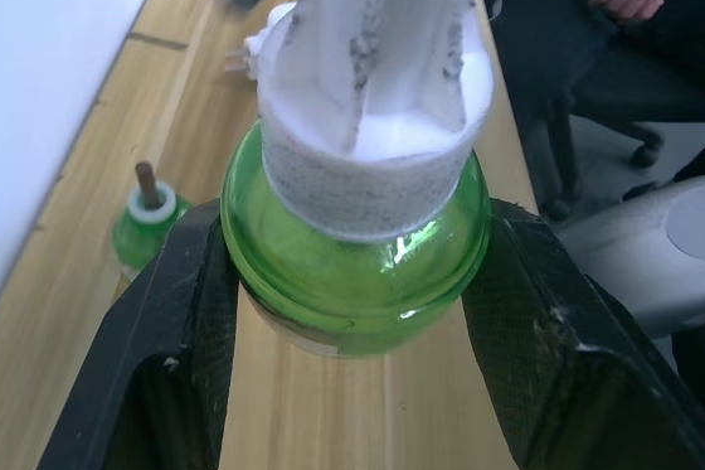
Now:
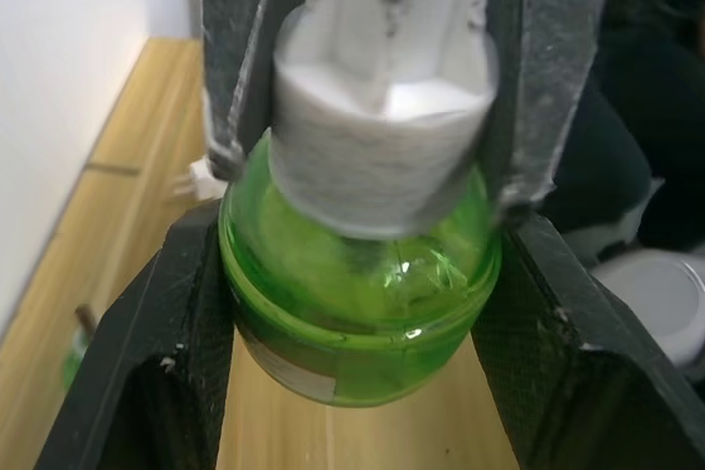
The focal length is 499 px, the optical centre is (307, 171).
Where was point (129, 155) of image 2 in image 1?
[174, 29]
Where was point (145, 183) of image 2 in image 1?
[192, 59]
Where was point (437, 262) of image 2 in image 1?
moved
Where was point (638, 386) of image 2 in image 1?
on the gripper
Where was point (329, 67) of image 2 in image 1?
moved
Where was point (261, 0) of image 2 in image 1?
moved
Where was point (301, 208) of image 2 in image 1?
moved
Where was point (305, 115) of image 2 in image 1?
moved
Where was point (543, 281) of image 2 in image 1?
on the gripper
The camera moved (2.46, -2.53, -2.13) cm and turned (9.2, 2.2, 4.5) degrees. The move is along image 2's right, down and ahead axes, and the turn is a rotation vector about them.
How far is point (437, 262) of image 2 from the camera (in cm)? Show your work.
Match in image 1: it moved, so can't triangulate
Depth ≈ 6.4 cm
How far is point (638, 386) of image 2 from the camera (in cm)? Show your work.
Match in image 1: it moves with the camera, so can't triangulate
Depth ≈ 5.5 cm
